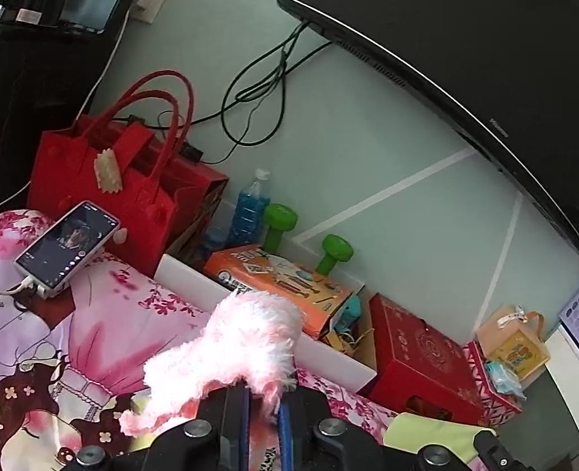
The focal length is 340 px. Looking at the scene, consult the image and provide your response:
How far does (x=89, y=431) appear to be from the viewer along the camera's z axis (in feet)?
0.830

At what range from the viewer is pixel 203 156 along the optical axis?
759 mm

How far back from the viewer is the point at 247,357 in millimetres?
107

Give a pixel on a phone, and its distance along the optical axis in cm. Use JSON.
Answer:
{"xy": [67, 242], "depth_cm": 39.7}

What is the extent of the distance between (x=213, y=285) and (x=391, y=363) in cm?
36.6

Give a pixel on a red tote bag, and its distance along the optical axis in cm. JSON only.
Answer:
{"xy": [103, 181], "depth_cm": 48.6}

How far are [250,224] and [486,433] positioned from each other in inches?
24.36

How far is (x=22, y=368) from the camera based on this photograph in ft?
0.823

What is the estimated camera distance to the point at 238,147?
0.751m

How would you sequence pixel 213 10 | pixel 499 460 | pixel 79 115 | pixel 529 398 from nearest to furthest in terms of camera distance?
pixel 499 460, pixel 79 115, pixel 213 10, pixel 529 398

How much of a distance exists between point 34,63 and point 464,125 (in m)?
0.737

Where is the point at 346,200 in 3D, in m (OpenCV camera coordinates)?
(0.132, -0.081, 0.777)

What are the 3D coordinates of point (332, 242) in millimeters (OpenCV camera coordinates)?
(96, 14, 761)

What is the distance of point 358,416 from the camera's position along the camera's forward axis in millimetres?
487

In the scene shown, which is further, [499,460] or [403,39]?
[403,39]

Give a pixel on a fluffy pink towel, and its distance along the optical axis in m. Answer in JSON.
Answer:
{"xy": [229, 351], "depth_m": 0.109}

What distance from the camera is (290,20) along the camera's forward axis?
25.09 inches

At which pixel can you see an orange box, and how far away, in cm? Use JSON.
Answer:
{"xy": [287, 284], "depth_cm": 59.2}

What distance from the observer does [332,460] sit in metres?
0.068

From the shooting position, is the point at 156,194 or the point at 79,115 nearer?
the point at 156,194

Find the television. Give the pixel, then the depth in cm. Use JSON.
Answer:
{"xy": [482, 36], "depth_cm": 47.6}

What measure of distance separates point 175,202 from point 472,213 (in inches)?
26.34
